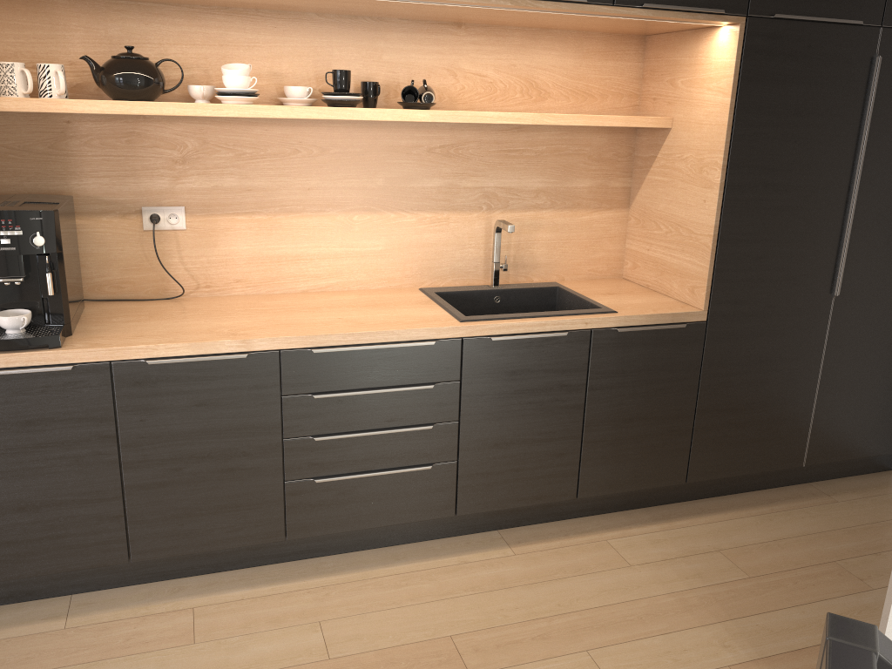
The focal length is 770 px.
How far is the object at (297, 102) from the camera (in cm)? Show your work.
Opposite edges: (279, 99), (316, 101)
True size ≈ 13.3 cm
Apparent size = √((316 - 279)² + (101 - 99)²) = 37 px
Depth = focal length · true size / apparent size = 770 · 13.3 / 37 = 276.8 cm
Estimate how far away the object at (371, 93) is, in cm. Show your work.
Opposite edges: (370, 81), (370, 108)
True size ≈ 9.9 cm
Apparent size = 108 - 81 = 27 px
Depth = focal length · true size / apparent size = 770 · 9.9 / 27 = 282.3 cm
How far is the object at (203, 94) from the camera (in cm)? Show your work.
Opposite edges: (188, 93), (215, 94)
True size ≈ 9.1 cm
Apparent size = √((215 - 188)² + (94 - 93)²) = 27 px
Depth = focal length · true size / apparent size = 770 · 9.1 / 27 = 259.5 cm
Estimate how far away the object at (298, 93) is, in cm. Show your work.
Opposite edges: (283, 92), (312, 92)
True size ≈ 10.3 cm
Apparent size = 312 - 283 = 29 px
Depth = focal length · true size / apparent size = 770 · 10.3 / 29 = 273.5 cm
